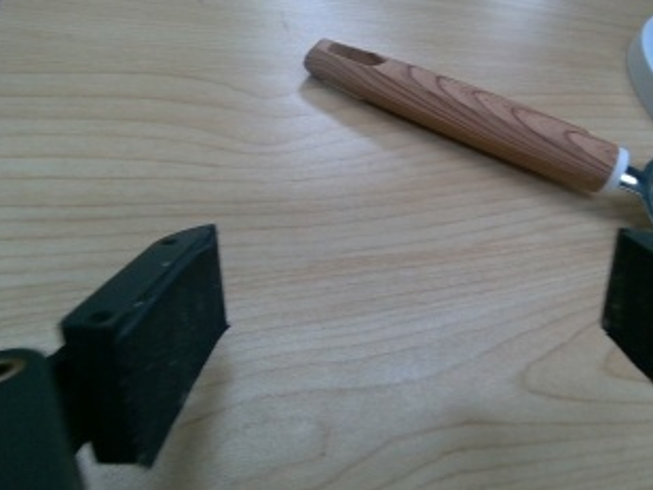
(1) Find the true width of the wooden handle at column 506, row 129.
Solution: 1.9 centimetres.
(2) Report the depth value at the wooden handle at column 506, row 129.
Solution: 15.9 centimetres.
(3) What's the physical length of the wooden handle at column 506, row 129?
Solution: 11.8 centimetres.
